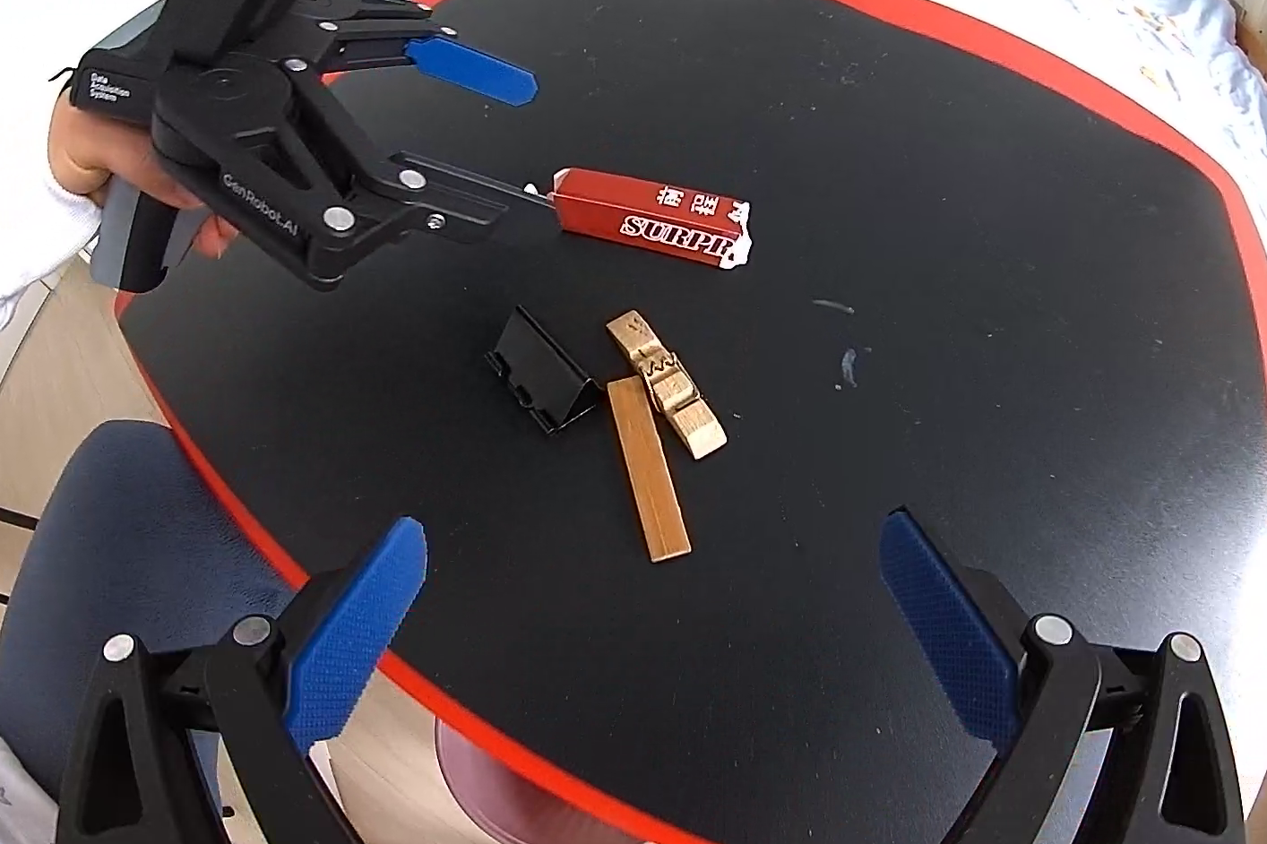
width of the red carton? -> 1.1 in.
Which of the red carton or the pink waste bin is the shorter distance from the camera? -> The red carton.
